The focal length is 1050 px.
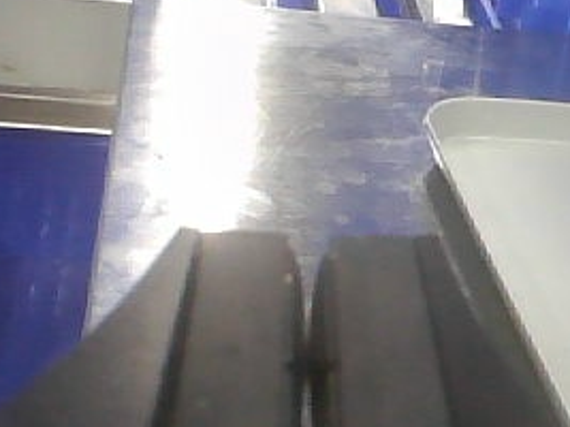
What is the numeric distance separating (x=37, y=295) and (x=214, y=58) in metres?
0.905

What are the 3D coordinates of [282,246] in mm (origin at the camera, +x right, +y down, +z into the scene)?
(0, 4, 120)

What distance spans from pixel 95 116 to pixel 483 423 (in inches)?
22.08

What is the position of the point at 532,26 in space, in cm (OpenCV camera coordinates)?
(15.1, -11.3, 63.2)

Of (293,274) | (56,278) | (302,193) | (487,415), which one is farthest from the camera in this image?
(56,278)

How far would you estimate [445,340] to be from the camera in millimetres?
100

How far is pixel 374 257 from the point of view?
0.115 meters

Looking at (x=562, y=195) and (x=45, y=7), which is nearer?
(x=562, y=195)

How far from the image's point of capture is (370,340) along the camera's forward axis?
0.100 metres

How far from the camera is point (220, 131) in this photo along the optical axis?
1.502 feet

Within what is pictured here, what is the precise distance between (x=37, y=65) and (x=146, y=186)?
0.221 meters

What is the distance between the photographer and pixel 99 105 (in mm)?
622

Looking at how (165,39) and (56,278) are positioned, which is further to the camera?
(56,278)

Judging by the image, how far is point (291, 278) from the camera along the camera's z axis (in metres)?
0.112

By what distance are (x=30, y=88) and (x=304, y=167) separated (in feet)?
0.773

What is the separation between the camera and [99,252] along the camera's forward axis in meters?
0.381

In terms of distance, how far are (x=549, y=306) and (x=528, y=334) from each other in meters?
0.030

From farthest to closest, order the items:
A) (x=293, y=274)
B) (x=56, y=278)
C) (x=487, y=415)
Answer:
(x=56, y=278) → (x=293, y=274) → (x=487, y=415)

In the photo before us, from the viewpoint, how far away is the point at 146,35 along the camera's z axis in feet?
1.736

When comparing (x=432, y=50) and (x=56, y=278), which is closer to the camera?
(x=432, y=50)

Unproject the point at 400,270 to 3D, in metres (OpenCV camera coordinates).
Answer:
(0.012, 0.006, 0.113)

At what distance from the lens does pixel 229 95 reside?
0.486 metres

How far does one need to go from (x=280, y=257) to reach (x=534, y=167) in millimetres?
364
